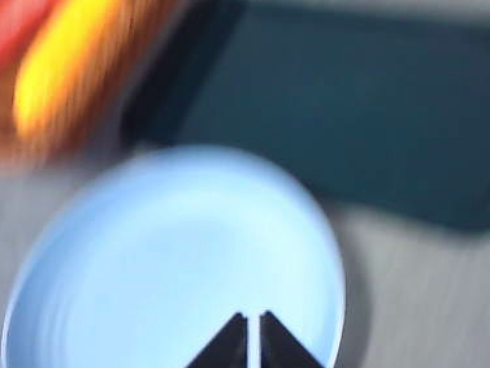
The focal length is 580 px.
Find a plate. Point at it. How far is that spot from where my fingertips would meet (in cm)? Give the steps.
Where the fingertips would meet: pixel (255, 328), depth ≈ 12.3 cm
Plate: pixel (190, 236), depth ≈ 37.1 cm
Forward = object depth - fingertip depth = 37.1 - 12.3 = 24.8 cm
Right of the fingertips ≈ -3.9 cm
Down from the fingertips ≈ 0.1 cm
Straight-line distance = √(forward² + right² + down²) = √(24.8² + (-3.9)² + 0.1²) = 25.1 cm
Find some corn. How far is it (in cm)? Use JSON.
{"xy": [65, 40], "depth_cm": 41.2}
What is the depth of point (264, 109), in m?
0.400
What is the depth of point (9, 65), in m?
0.483
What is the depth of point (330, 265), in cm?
33.2
